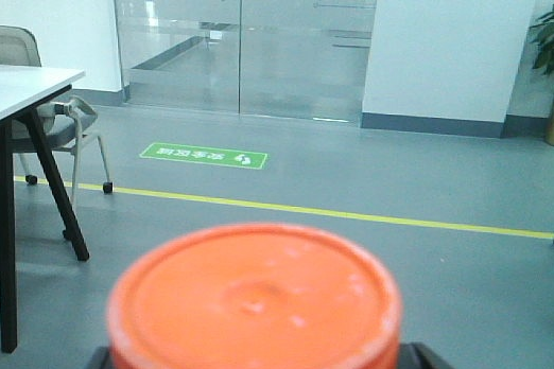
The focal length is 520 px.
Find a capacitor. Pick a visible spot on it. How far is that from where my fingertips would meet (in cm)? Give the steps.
Where the fingertips would meet: at (253, 367), depth ≈ 12.0 cm
Capacitor: at (254, 351), depth ≈ 7.2 cm
Ahead = object depth - fingertip depth = 7.2 - 12.0 = -4.8 cm
Right of the fingertips ≈ 0.0 cm
Down from the fingertips ≈ -1.4 cm
Straight-line distance = √(ahead² + right² + down²) = √((-4.8)² + 0.0² + (-1.4)²) = 5.0 cm
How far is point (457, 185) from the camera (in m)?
2.943
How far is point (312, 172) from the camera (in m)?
3.060
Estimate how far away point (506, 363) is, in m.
1.648
